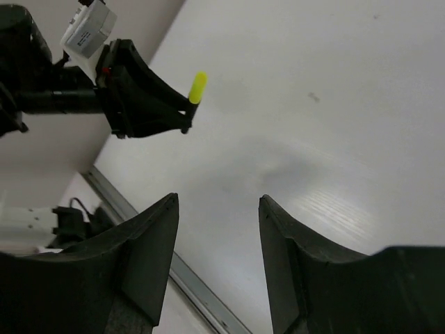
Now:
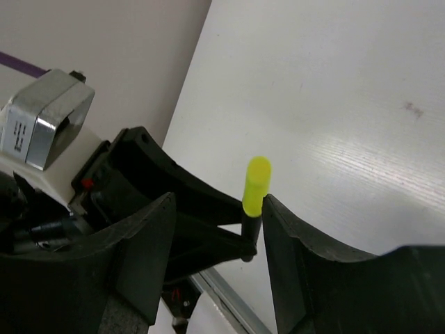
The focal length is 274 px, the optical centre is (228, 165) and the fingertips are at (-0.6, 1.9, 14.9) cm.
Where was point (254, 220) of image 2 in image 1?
[193, 106]
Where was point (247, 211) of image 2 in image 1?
[191, 100]
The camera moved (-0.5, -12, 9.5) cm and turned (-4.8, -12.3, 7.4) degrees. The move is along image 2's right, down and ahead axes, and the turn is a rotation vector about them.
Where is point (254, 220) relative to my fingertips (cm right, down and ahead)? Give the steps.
Match in image 1: (193, 106)
Lens distortion: small
With the camera's turn undone = (193, 106) rotated by (4.8, 12.3, -7.4) degrees = (243, 83)
Parallax in y = 83 − 220 = -137 px
Pixels from centre = 83 − 165 = -82 px
Depth = (focal length × move down − pixels from centre × move ahead) / parallax = (274 × (-12) − (-82) × 9.5) / (-137) = (-3288 − (-779)) / (-137) = -2509 / (-137) = 18.3 cm
Right of the camera = (x − centre x) × depth / focal length = (254 − 228) × 18.3 / 274 = 1.7 cm
Down from the camera = (y − centre y) × depth / focal length = (220 − 165) × 18.3 / 274 = 3.7 cm
From the fingertips = (right, down, depth) − fingertips = (1.7, 3.7, 18.3) − (-0.6, 1.9, 14.9) = (2.3, 1.8, 3.4) cm
Is that point where the fingertips would close? no
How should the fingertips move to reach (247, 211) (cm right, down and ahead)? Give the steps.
Match in image 1: (191, 100)
Lens distortion: small
With the camera's turn undone = (191, 100) rotated by (4.8, 12.3, -7.4) degrees = (240, 78)
Parallax in y = 78 − 211 = -133 px
Pixels from centre = 78 − 165 = -87 px
Depth = (focal length × move down − pixels from centre × move ahead) / parallax = (274 × (-12) − (-87) × 9.5) / (-133) = (-3288 − (-826.5)) / (-133) = -2461.5 / (-133) = 18.5 cm
Right of the camera = (x − centre x) × depth / focal length = (247 − 228) × 18.5 / 274 = 1.3 cm
Down from the camera = (y − centre y) × depth / focal length = (211 − 165) × 18.5 / 274 = 3.1 cm
From the fingertips = (right, down, depth) − fingertips = (1.3, 3.1, 18.5) − (-0.6, 1.9, 14.9) = (1.9, 1.2, 3.6) cm
Is that point where the fingertips would close? no
